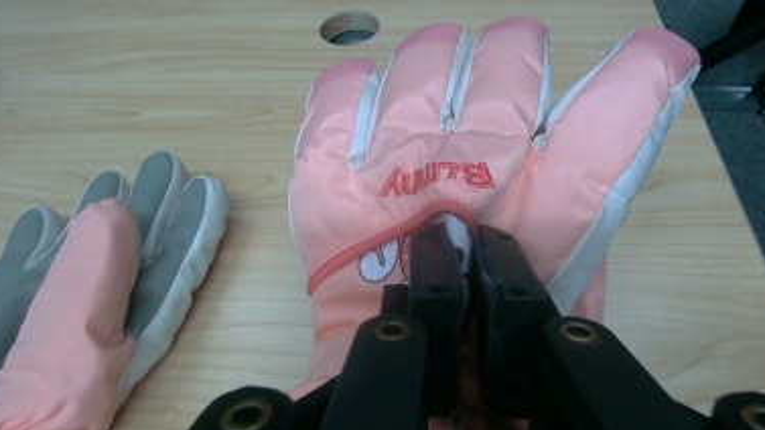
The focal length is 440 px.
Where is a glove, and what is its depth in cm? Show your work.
Position in the image: (443, 136)
Opposite edges: (291, 209), (627, 205)
Apparent size = sqrt((627 - 291)^2 + (209 - 205)^2) = 336 px
Actual size: about 9.9 cm
Depth = focal length * actual size / apparent size = 440 * 9.9 / 336 = 13.0 cm
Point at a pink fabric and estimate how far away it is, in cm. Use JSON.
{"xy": [53, 398], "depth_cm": 16.5}
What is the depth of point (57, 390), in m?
0.17
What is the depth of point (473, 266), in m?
0.10
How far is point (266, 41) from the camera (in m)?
0.36
